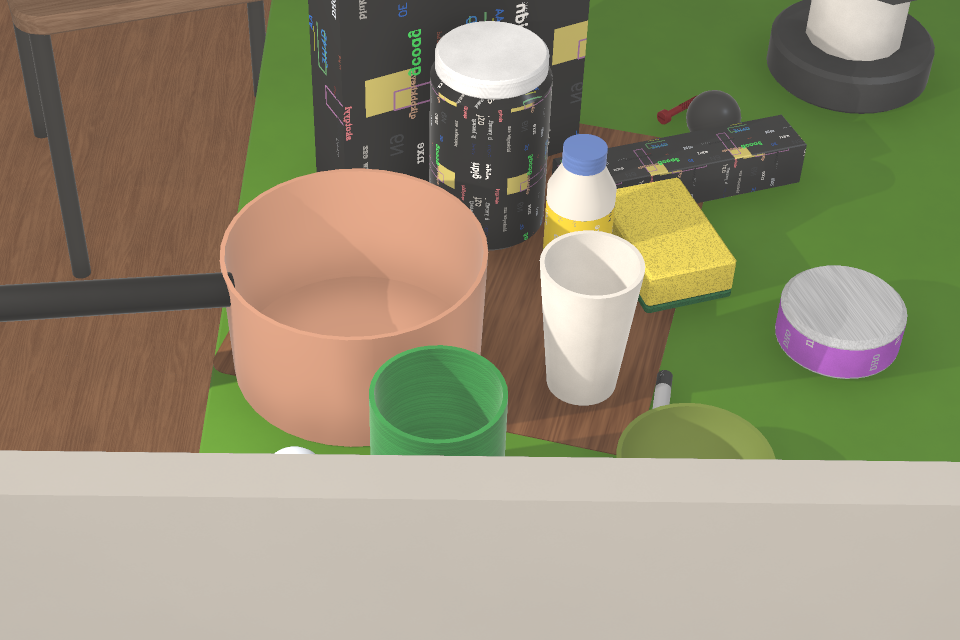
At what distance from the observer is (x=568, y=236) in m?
1.04

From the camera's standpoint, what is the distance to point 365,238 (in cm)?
113.9

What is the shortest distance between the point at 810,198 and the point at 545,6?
254mm

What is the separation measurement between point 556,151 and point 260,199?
0.29m

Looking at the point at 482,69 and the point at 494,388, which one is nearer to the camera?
the point at 494,388

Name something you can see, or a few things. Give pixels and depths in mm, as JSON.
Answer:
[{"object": "jar", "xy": [492, 126], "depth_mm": 1111}, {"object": "ball", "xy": [712, 111], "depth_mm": 1266}]

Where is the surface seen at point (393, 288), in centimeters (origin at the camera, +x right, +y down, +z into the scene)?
(-6.1, -2.2, 115.3)

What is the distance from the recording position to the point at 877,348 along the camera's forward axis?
3.558 feet

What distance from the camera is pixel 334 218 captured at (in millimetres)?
1125

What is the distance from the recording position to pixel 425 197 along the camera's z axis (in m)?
1.10

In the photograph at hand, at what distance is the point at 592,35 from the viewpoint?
4.633 ft

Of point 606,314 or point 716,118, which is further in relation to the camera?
point 716,118

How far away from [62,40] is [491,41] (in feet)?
6.66

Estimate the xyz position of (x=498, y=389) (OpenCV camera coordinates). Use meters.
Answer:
(0.011, 0.041, 0.958)

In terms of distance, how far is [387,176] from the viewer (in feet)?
3.62

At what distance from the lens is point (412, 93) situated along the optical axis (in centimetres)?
117.2

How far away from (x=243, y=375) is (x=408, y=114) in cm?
24.5

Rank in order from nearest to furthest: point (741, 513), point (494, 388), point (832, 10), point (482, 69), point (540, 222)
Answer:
point (741, 513) → point (494, 388) → point (482, 69) → point (540, 222) → point (832, 10)
